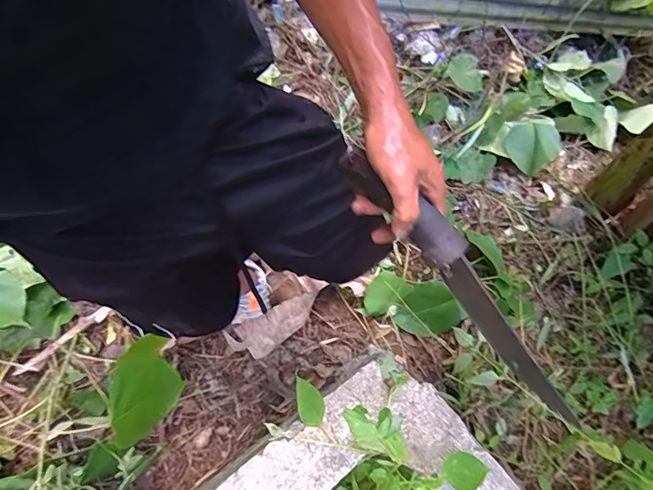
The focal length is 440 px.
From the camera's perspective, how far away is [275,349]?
121.8cm

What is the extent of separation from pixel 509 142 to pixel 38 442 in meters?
1.714

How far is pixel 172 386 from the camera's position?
37.31 inches

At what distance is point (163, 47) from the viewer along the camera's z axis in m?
0.399

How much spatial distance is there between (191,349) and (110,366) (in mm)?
195

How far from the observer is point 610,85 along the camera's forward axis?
6.465ft

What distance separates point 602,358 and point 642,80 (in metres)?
1.721

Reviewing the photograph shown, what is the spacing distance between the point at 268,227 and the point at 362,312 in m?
0.651

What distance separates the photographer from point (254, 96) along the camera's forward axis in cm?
56.7

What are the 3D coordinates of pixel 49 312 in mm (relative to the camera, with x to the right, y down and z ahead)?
(-649, 159, 1080)

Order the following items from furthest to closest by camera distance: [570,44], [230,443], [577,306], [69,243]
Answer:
[570,44] > [577,306] > [230,443] > [69,243]

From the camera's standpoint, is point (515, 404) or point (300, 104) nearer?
point (300, 104)

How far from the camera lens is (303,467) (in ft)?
2.029

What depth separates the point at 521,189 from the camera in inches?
65.92

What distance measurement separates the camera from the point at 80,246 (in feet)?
1.775

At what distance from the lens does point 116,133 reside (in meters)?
0.422

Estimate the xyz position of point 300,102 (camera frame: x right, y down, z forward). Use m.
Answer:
(-0.035, -0.199, 0.619)

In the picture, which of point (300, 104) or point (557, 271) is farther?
point (557, 271)

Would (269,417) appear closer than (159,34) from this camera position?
No

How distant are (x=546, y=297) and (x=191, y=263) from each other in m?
1.259

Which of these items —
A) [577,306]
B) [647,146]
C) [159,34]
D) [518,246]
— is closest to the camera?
[159,34]

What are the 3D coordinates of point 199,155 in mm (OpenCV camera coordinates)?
(-149, -106, 530)

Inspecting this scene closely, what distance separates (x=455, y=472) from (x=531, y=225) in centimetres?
125.2
